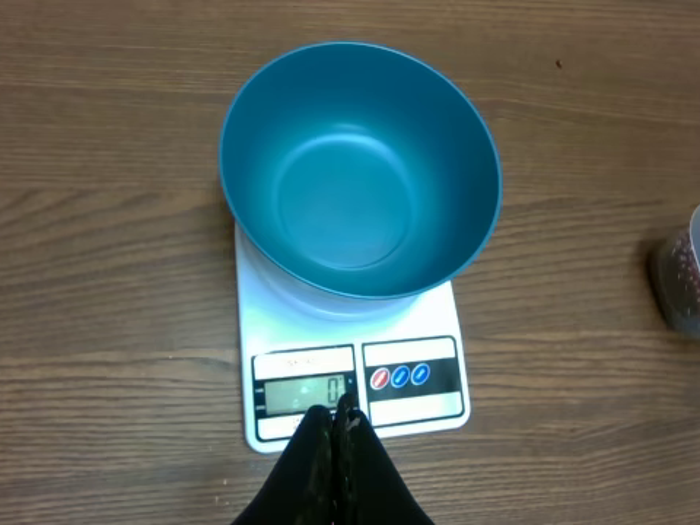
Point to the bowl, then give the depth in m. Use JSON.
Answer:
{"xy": [359, 204], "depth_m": 0.331}

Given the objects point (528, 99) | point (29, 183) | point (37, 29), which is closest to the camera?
point (29, 183)

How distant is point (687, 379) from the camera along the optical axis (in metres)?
0.385

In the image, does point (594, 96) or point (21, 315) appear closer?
point (21, 315)

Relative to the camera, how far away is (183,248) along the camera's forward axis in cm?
33.8

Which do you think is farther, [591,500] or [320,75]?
[591,500]

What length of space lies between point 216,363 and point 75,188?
164mm

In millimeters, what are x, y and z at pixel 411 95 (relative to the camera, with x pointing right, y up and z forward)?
(41, 111, 316)

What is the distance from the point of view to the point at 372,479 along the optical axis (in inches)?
2.55

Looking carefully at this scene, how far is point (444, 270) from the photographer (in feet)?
0.895

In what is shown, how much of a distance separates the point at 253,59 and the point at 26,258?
9.35 inches

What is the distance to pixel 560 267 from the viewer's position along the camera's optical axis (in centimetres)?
39.6

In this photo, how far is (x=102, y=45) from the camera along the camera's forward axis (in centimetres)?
38.1

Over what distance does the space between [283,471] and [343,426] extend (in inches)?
0.79

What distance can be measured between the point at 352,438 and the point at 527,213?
370 mm

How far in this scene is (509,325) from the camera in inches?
14.55

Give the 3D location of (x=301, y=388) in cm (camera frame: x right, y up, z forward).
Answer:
(-3.1, -8.1, 30.4)

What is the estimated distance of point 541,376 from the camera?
14.19 inches

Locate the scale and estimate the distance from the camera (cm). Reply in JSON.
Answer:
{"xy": [435, 328], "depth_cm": 33.2}
